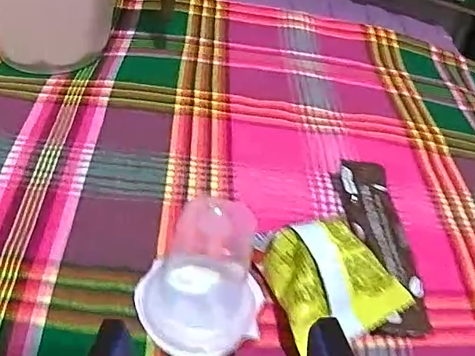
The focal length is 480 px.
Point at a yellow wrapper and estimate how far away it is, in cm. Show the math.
Location: (317, 269)
Edge pixels: (309, 222), (359, 334)
Span in the image = √((359 - 309)² + (334 - 222)²) = 123 px
Physical span ≈ 4.5 cm
Distance from the camera = focal length · physical span / span in the image = 480 · 4.5 / 123 = 17.6 cm
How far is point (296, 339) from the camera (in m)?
0.157
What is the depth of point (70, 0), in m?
0.239
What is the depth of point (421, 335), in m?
0.178
